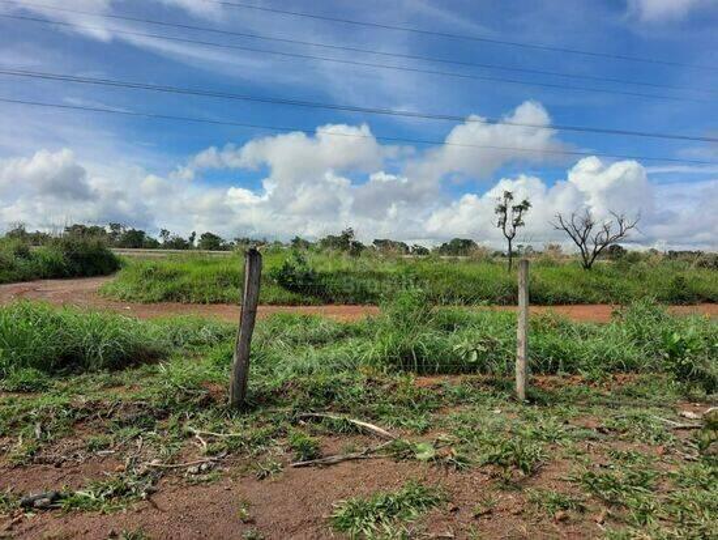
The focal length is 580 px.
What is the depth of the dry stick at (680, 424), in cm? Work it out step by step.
Edge pixels: (653, 418), (702, 425)
Physical size ~ 39.6 cm
Size in the image = sqrt((702 - 653)**2 + (425 - 418)**2) = 49 px
Distance from the camera = focal length * physical size / size in the image = 580 * 39.6 / 49 = 468.7 cm
